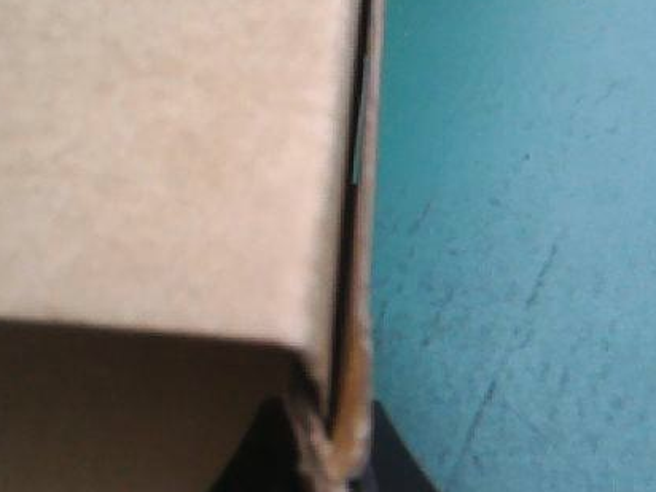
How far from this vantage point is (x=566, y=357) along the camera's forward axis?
9.82 inches

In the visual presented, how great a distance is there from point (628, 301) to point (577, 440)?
50mm

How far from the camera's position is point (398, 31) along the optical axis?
0.322 metres

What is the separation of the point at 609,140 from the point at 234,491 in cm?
23.4

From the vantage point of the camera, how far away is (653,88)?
0.963ft

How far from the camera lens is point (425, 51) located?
31.6 cm

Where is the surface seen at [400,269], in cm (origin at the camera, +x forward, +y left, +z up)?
(27.2, -2.5, -0.8)

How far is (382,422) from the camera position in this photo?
0.111 meters

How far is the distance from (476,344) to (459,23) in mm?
139

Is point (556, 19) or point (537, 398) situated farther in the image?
point (556, 19)

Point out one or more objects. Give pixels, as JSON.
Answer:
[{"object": "box", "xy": [78, 97]}]

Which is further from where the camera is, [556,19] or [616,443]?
[556,19]

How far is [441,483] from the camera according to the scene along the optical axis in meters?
0.236

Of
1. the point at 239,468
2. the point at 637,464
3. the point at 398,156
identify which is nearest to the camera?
the point at 239,468

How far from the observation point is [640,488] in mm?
229

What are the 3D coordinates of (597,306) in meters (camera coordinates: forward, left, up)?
(0.257, -0.087, -0.020)

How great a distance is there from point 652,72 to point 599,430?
139mm

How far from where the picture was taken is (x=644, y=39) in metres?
0.305
